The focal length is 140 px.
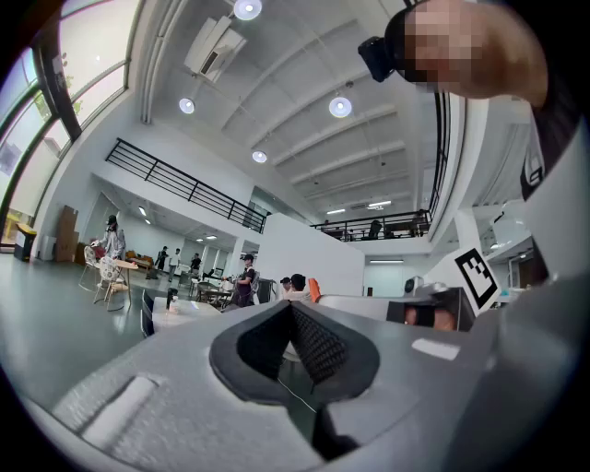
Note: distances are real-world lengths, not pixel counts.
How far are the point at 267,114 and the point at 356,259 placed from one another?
18.078ft

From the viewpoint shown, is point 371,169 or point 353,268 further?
point 371,169

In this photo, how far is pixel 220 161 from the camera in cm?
471.0

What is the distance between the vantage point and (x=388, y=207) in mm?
7222

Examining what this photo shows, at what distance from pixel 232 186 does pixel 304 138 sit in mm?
3447

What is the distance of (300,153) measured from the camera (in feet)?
18.403

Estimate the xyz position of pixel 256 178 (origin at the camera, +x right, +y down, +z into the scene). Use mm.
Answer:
(-1617, -2535, 5909)

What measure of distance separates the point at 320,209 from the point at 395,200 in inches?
187.72

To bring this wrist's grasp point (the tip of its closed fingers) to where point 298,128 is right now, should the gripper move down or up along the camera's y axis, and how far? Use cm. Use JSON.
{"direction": "up", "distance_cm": 406.5}

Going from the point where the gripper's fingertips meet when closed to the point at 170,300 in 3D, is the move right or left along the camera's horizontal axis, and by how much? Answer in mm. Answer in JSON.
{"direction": "left", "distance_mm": 1066}

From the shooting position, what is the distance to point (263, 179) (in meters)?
6.161

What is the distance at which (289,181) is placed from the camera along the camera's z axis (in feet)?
24.106

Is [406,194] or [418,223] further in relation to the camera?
[406,194]

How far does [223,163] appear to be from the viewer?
480.2cm

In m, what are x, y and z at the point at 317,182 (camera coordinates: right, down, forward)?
(1.220, -2.584, 6.528)

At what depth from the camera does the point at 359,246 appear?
15.020 feet

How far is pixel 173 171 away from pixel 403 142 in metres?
8.207

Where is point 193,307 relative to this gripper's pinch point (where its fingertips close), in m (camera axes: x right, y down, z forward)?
(-1.049, 0.711, 1.067)

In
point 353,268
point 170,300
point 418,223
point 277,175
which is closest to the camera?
point 170,300

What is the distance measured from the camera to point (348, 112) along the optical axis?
2540 mm

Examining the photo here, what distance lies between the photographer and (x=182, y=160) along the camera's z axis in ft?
11.981

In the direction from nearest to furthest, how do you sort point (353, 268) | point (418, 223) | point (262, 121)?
point (353, 268) → point (418, 223) → point (262, 121)

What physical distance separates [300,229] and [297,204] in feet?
12.385

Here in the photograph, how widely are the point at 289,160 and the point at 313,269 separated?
5.107 meters

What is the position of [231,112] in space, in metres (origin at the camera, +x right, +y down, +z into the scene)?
(-2.158, -4.362, 3.751)

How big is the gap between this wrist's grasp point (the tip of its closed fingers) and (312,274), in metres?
3.670

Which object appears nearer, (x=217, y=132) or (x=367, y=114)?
(x=367, y=114)
